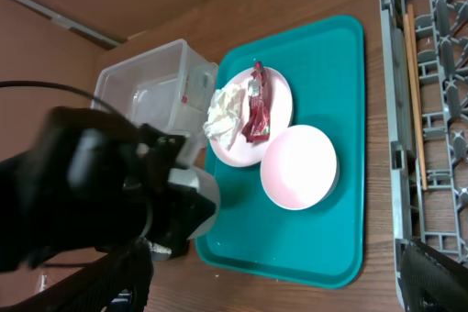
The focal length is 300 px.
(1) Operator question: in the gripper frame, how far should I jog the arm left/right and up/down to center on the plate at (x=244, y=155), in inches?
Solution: left: 2.3, then down: 6.5
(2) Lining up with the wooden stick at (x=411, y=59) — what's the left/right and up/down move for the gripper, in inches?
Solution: right: 6.9, then up: 0.5
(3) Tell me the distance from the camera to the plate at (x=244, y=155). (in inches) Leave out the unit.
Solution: 20.8
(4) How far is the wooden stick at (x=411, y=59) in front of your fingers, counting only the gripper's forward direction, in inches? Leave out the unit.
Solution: 12.9
